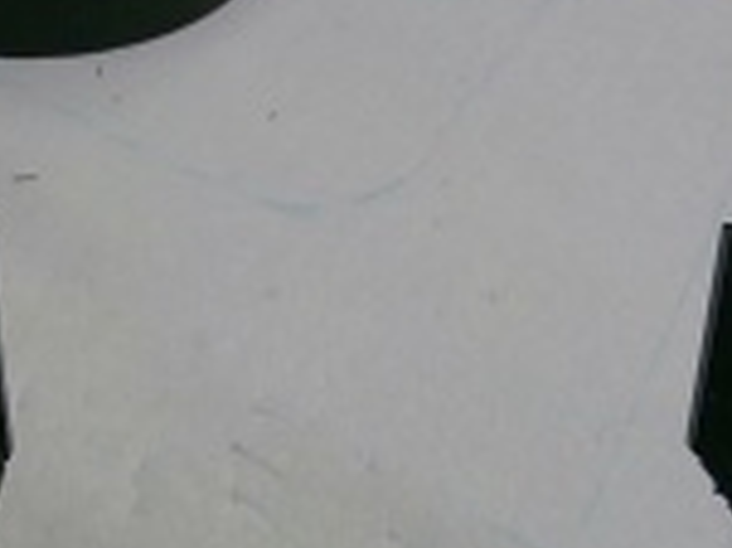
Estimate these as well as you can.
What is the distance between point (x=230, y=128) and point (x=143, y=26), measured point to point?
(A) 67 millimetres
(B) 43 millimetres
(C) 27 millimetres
B
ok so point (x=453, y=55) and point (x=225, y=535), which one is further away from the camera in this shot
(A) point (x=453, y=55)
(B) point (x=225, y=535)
A
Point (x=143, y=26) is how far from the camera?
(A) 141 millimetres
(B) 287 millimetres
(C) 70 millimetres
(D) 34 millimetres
B
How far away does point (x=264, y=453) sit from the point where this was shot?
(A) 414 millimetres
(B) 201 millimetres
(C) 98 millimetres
B
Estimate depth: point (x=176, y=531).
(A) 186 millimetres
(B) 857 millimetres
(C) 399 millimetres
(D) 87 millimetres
A
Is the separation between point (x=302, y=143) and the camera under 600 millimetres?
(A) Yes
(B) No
A
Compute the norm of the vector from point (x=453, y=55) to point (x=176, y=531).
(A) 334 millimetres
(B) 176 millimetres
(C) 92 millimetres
B
